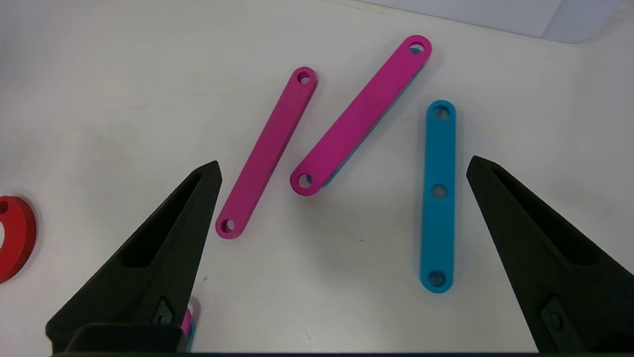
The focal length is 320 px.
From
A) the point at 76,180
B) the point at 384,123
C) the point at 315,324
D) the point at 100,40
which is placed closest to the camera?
the point at 315,324

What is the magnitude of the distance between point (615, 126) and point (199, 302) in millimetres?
279

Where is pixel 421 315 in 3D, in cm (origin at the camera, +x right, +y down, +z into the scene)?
(5.9, 7.7, 18.6)

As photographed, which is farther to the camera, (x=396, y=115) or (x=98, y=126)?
(x=98, y=126)

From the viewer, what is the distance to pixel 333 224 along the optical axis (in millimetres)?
205

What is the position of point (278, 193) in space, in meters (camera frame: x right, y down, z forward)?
(-0.027, 0.007, 0.215)

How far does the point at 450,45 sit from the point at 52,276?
12.68 inches

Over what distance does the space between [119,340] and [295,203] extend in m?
0.153

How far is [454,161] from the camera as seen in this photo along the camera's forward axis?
19.5 centimetres

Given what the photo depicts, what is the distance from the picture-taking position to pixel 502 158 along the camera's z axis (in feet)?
0.650

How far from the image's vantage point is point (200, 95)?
239 mm

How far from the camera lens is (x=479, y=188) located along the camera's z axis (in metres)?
0.115

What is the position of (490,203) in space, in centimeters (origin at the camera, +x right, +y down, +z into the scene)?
(5.8, 0.7, 10.8)

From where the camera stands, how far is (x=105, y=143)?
0.244 m

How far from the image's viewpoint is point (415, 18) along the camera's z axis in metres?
0.225

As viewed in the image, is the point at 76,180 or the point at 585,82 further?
the point at 76,180

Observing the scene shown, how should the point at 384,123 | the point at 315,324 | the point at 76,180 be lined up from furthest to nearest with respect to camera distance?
the point at 76,180, the point at 384,123, the point at 315,324

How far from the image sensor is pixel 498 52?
8.34 inches

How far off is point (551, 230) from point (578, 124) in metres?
0.151

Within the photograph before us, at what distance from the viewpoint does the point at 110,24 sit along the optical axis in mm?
267

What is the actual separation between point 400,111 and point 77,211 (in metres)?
0.243

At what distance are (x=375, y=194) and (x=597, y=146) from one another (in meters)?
0.134
